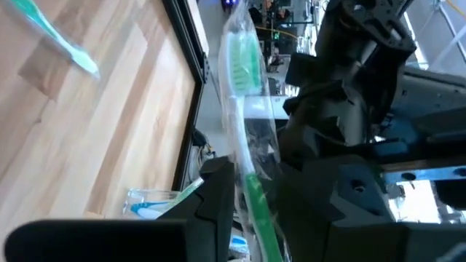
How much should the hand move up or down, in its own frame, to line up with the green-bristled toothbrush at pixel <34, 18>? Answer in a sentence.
The up/down move of the end effector in its own frame that lines it up with the green-bristled toothbrush at pixel <34, 18> is 8 cm up.

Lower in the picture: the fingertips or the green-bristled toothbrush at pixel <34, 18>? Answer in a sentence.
In the picture, the fingertips appear lower than the green-bristled toothbrush at pixel <34, 18>.

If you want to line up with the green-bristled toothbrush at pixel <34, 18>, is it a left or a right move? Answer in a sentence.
With respect to the fingers, the green-bristled toothbrush at pixel <34, 18> is located on the left.

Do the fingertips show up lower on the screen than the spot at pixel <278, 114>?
Yes.

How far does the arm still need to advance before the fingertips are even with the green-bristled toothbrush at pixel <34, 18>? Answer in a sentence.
The gripper's remaining advance to be level with the green-bristled toothbrush at pixel <34, 18> is 13 cm.

